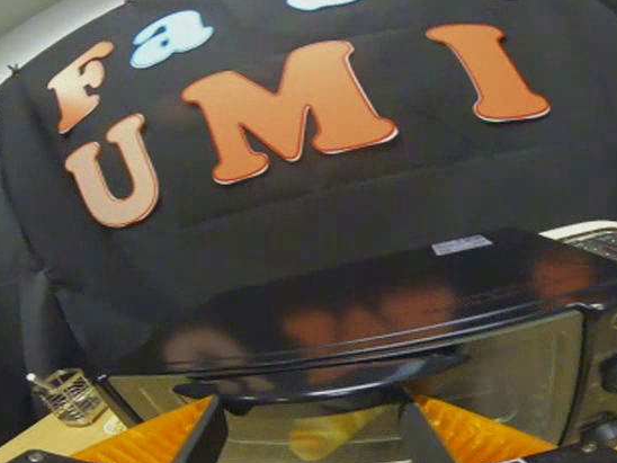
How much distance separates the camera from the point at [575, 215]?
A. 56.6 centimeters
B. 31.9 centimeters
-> A
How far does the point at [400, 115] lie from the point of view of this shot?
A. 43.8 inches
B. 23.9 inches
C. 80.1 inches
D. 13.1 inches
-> B
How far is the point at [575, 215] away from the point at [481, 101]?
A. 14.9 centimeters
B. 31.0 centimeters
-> B
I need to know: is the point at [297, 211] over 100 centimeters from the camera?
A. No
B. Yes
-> A
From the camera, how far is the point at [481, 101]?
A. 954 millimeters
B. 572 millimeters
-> B
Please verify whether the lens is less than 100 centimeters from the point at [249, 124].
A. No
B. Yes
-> B
